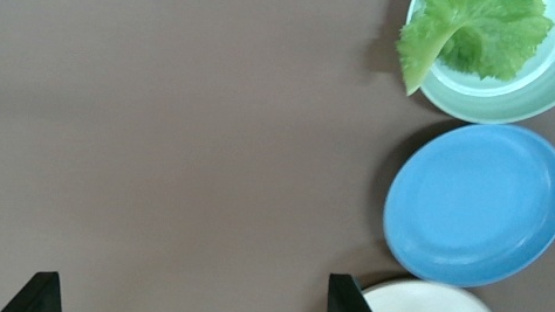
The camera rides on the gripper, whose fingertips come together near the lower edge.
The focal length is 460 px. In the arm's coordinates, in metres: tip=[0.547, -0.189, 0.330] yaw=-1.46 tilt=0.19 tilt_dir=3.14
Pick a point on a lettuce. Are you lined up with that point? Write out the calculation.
Lettuce: at (477, 18)
Going straight down, the gripper lands at: (219, 100)
Gap right in the image ≈ 0.250 m
Gap up in the image ≈ 0.083 m
Image right, in the arm's axes = (cos(yaw), sin(yaw)) = (cos(-1.46), sin(-1.46)) = (0.111, -0.994)
Image up, in the arm's axes = (-sin(yaw), cos(yaw)) = (0.994, 0.111)
Move = gap right × image right + gap up × image up = 0.250 × (0.111, -0.994) + 0.083 × (0.994, 0.111) = (0.110, -0.239) m
New position = tip + move = (0.547, -0.189) + (0.110, -0.239) = (0.657, -0.428) m
Length of the move = √(0.110² + (-0.239)²) = 0.263 m
Lined up (within 0.02 m)? 0.263 ≥ 0.02, so no
